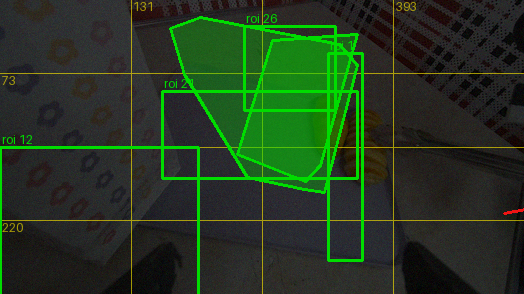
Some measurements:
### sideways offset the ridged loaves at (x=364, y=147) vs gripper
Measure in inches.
4.8 in right

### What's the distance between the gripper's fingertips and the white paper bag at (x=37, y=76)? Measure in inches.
Roughly 5.7 in

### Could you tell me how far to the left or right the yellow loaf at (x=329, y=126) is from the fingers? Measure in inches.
2.8 in right

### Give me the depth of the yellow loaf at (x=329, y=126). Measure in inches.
Roughly 15.3 in

